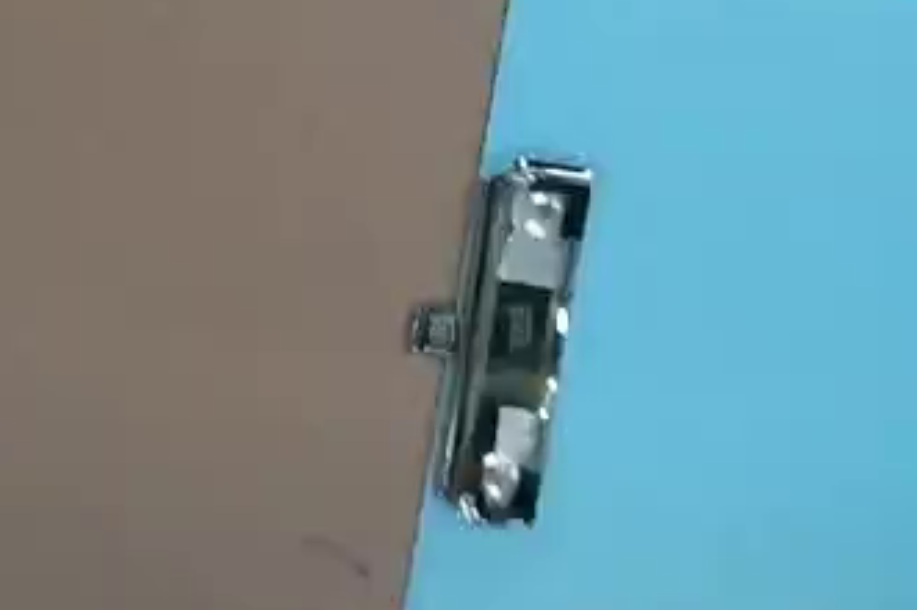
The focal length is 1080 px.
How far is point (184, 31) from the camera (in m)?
0.278
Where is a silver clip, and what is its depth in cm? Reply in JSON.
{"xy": [497, 334], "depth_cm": 28.2}
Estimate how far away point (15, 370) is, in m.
0.289
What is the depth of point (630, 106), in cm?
28.0
